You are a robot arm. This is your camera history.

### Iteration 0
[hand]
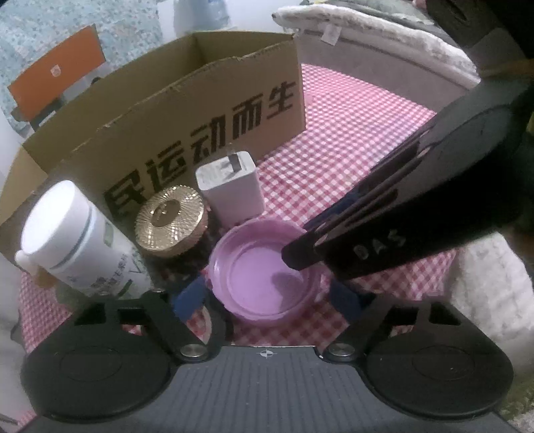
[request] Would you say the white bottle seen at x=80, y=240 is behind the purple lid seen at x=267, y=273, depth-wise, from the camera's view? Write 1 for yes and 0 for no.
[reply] 0
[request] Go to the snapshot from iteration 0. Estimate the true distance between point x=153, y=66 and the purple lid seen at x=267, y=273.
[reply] 31.5 centimeters

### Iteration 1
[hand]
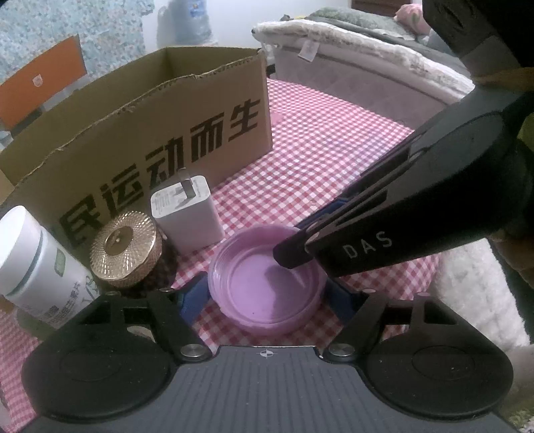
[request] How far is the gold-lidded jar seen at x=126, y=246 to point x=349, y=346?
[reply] 14.1 centimeters
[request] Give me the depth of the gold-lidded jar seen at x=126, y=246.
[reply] 14.2 centimeters
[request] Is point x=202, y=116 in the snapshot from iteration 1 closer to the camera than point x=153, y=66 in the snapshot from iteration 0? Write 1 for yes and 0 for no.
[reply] 1
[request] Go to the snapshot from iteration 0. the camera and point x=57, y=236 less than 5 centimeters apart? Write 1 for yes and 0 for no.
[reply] 0
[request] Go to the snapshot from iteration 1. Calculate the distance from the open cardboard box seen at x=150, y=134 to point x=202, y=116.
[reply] 4.3 centimeters
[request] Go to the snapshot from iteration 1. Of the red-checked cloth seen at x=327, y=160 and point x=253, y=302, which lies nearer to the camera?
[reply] point x=253, y=302
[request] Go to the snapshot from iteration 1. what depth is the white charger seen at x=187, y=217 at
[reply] 16.0 centimeters
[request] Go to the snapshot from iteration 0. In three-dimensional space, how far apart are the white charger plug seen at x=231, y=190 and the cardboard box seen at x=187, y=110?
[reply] 6.6 centimeters
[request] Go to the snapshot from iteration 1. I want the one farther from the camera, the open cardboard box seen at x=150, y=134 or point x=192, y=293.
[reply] the open cardboard box seen at x=150, y=134
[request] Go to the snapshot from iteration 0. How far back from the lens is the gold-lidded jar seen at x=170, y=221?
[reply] 15.9 centimeters
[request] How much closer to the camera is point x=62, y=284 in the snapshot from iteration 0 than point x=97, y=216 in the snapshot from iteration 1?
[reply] 3.1 centimeters
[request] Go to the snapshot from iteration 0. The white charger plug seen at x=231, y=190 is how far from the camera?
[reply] 17.4 centimeters
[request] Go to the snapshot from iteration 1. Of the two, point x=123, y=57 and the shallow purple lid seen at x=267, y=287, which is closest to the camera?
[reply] the shallow purple lid seen at x=267, y=287
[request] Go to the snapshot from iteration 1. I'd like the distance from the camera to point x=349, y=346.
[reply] 6.2 centimeters
